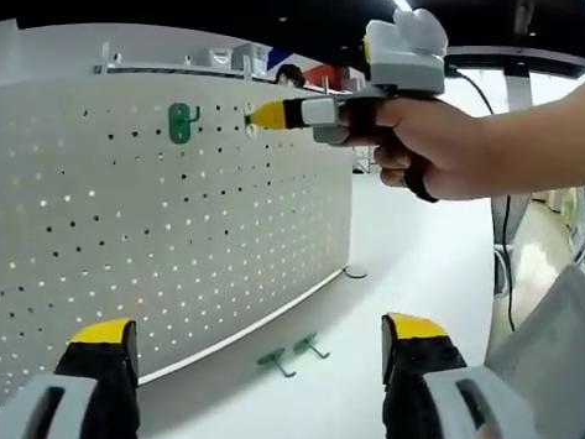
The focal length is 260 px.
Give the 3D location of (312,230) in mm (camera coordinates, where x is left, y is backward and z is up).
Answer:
(-35, -467, -20)

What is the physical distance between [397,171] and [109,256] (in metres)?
0.30

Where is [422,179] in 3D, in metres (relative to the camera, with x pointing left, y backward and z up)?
(-0.114, -0.206, 0.032)

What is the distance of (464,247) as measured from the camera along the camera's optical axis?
2.122ft

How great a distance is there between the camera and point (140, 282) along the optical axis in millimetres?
247

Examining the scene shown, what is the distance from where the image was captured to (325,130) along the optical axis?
0.22m

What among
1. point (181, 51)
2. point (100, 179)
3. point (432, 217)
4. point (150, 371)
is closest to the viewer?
point (100, 179)

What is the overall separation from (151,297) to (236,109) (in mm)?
251

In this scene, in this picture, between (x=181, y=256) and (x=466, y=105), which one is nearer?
(x=181, y=256)

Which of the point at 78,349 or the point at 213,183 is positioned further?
the point at 213,183

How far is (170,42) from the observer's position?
7.176 feet

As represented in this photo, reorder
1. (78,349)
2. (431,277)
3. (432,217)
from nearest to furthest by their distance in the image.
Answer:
(78,349)
(431,277)
(432,217)

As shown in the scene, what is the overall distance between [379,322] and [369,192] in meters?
1.09

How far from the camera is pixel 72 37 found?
136.1 cm

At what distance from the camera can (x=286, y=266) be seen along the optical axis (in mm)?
432

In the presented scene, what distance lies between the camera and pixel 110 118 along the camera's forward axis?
7.49 inches

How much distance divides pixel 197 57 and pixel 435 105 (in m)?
3.16

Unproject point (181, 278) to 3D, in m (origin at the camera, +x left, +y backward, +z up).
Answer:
(0.130, -0.286, -0.073)

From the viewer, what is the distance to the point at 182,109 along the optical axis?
0.25 m

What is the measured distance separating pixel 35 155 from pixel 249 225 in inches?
10.88

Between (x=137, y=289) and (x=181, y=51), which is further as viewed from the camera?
(x=181, y=51)

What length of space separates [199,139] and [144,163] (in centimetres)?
7.1

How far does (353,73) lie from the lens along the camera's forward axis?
437.0cm
